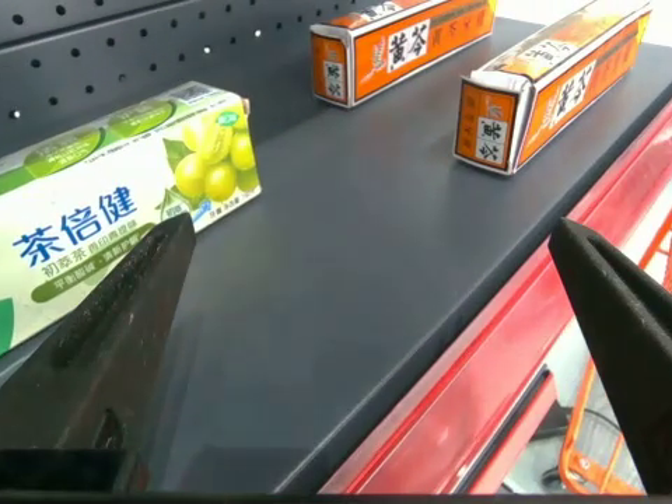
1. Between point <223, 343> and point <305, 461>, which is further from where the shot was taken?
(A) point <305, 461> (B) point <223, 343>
(B)
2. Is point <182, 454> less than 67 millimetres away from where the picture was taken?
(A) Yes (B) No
(B)
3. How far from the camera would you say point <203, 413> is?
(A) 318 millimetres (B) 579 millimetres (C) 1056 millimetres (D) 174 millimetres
(D)
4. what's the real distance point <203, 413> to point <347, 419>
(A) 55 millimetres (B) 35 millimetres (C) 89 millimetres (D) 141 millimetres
(A)
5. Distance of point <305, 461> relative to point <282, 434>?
13 millimetres
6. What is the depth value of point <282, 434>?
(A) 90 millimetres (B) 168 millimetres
(B)
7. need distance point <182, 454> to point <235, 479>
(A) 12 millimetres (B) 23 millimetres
(B)
